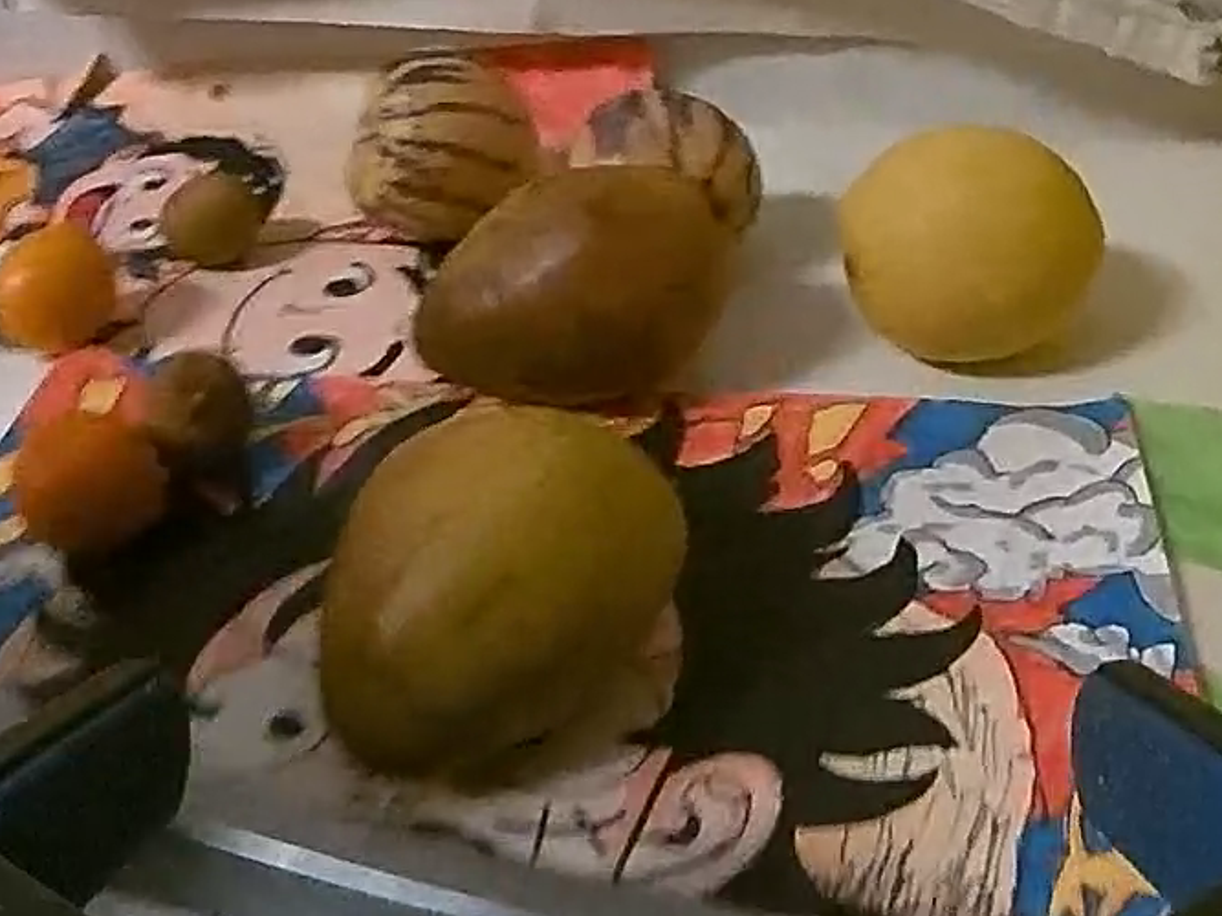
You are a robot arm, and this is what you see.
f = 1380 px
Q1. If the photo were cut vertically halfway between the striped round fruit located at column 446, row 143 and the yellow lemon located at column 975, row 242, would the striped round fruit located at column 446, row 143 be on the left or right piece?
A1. left

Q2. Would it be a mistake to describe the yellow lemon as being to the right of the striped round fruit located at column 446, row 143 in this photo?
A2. no

